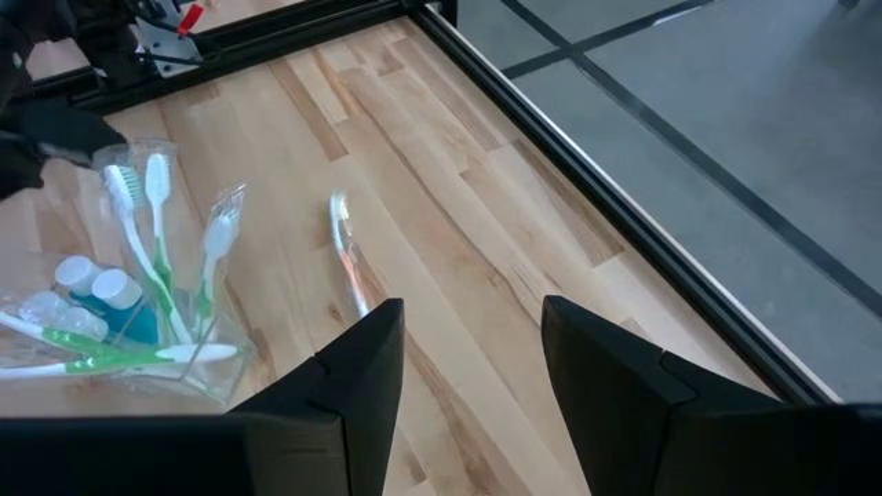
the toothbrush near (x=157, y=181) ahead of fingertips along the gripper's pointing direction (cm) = 18.3
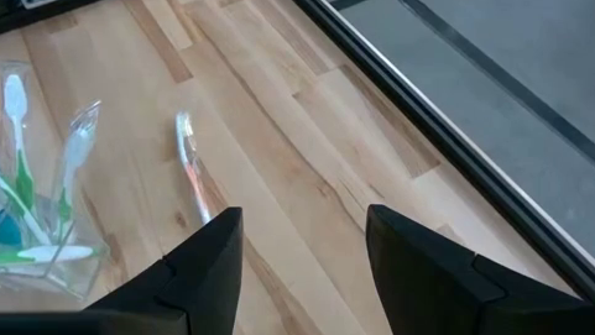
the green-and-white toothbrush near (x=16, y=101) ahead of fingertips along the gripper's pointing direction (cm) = 18.1
